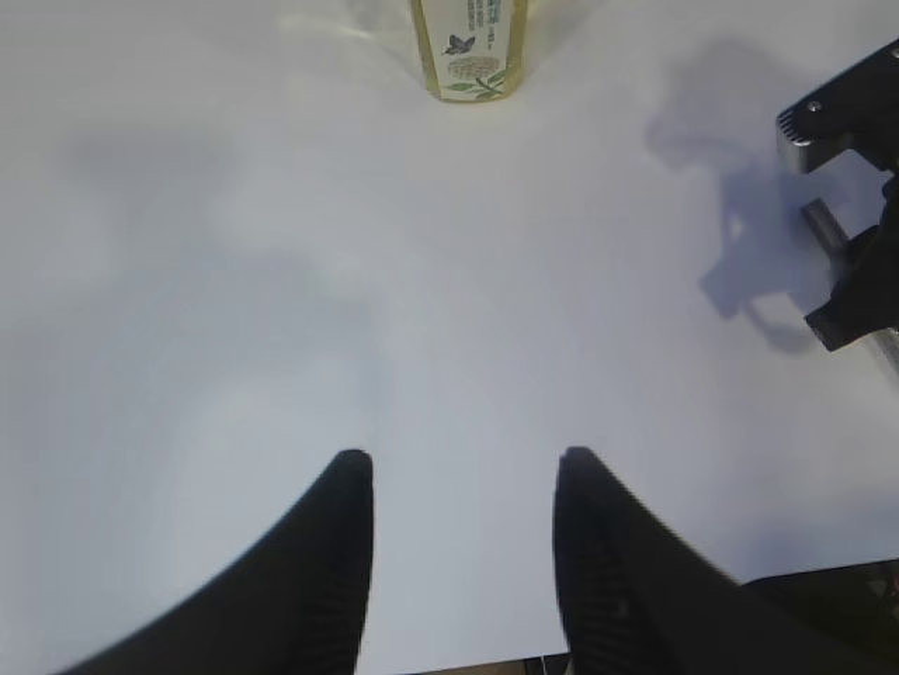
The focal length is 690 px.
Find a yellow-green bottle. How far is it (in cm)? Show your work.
Pixel: (469, 38)
Opposite edges: (420, 51), (521, 51)
Span in pixels = 521 - 420 = 101 px
Physical span: about 5.6 cm
Distance from the camera = focal length * physical span / span in pixels = 690 * 5.6 / 101 = 38.3 cm
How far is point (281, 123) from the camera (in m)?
0.43
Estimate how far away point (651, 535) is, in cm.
8.9
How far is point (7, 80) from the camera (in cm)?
45.0
